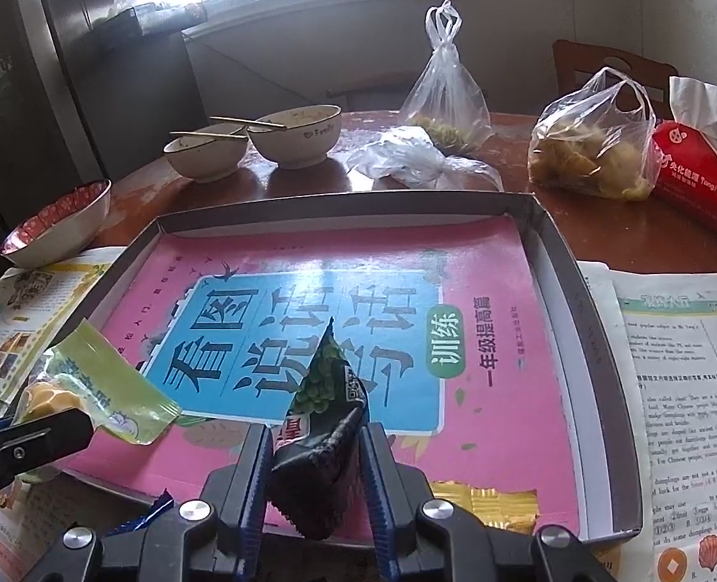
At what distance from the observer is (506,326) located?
0.20 m

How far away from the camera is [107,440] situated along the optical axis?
0.17 m

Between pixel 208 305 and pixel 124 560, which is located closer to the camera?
pixel 124 560

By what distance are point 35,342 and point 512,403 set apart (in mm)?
358

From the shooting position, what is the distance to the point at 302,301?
23.5 cm

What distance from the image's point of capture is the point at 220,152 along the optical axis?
0.43 metres

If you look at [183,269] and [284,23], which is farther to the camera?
[284,23]

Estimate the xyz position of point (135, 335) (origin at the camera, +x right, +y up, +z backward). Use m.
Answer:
(-0.148, -0.027, -0.231)

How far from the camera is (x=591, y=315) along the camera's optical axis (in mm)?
165

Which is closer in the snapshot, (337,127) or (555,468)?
(555,468)

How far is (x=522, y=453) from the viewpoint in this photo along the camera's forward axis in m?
0.14

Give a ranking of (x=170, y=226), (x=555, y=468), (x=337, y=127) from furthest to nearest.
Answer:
(x=337, y=127), (x=170, y=226), (x=555, y=468)

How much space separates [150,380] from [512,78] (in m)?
1.28

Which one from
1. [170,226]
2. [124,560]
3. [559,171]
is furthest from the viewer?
[559,171]

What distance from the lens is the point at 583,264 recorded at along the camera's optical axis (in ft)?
0.80

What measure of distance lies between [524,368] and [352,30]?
4.022 ft

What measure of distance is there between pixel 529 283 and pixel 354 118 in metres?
0.50

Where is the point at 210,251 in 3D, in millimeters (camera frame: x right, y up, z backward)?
(-116, 33, -295)

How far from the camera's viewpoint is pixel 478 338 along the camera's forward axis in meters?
0.20

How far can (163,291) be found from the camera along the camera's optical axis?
0.869 feet

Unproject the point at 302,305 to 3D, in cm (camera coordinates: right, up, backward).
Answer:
(-3.4, -0.8, -23.3)

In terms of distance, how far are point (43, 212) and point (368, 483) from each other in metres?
0.58

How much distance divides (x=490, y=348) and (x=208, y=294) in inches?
7.23
